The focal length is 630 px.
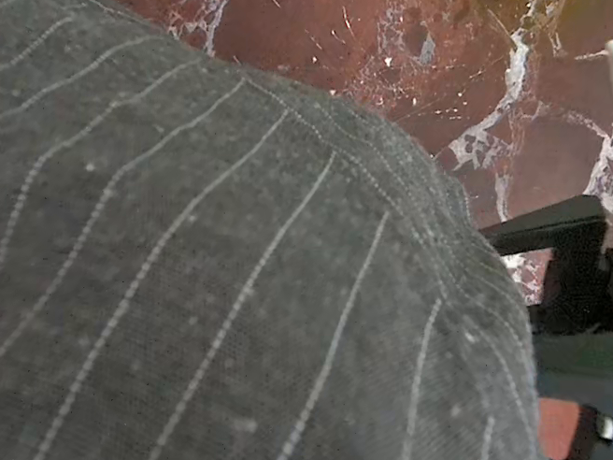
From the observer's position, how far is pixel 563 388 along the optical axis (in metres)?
0.168

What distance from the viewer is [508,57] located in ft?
1.173

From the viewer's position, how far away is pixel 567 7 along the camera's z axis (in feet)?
1.226

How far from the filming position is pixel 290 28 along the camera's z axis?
31.2cm

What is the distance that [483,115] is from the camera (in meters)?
0.351

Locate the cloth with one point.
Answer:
(70, 345)

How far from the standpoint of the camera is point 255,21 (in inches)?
12.03

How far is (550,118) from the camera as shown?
1.205 feet
